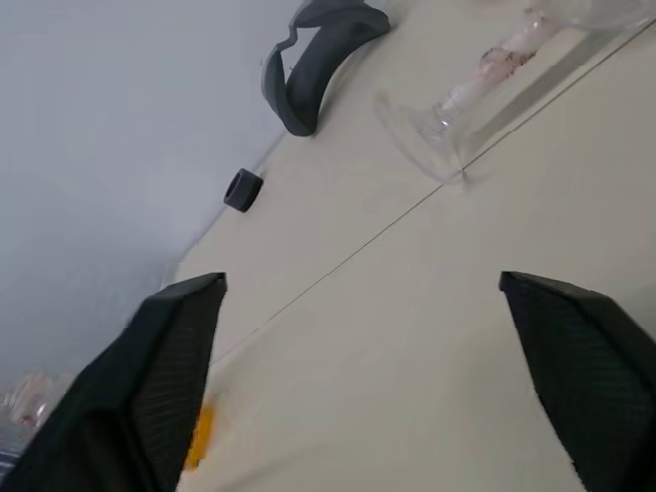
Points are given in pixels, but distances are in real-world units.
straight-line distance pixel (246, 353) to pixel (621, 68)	13.4 in
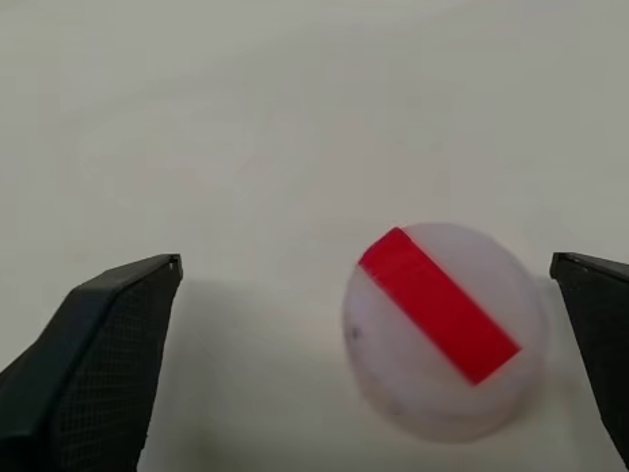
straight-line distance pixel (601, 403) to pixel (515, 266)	1.1 in
